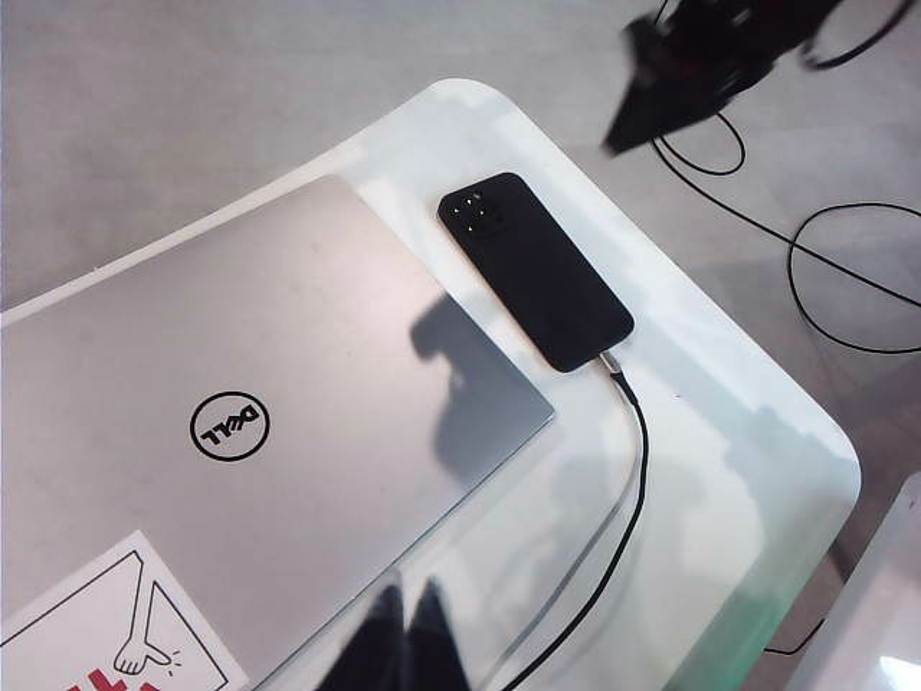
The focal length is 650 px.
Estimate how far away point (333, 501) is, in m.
0.354
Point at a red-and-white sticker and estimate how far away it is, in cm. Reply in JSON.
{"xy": [117, 626], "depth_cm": 30.0}
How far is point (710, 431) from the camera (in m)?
0.469
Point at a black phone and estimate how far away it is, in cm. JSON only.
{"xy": [567, 310], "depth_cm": 47.2}
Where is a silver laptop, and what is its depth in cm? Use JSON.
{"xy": [269, 399], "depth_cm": 36.8}
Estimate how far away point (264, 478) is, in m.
0.348
